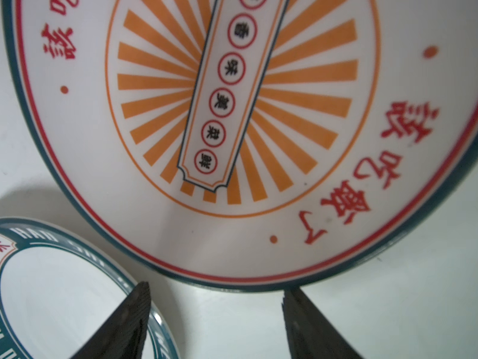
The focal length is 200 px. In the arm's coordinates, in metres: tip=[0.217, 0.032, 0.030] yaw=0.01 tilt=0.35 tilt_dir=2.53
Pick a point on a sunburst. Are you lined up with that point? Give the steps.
Sunburst: at (272, 136)
Going straight down, the gripper lands at: (219, 277)
Error right in the picture ~ 0.022 m
Error up in the picture ~ 0.067 m
Picture right, in the arm's axes = (cos(yaw), sin(yaw)) = (cos(0.01), sin(0.01)) = (1.000, 0.010)
Picture up, in the arm's axes = (-sin(yaw), cos(yaw)) = (-0.010, 1.000)
Move = error right * picture right + error up * picture up = 0.022 * (1.000, 0.010) + 0.067 * (-0.010, 1.000) = (0.021, 0.067) m
Goal = tip + move = (0.217, 0.032) + (0.021, 0.067) = (0.238, 0.099) m
Distance to move = sqrt(0.021**2 + 0.067**2) = 0.070 m
Lined up (within 0.02 m)? 0.070 >= 0.02, so no
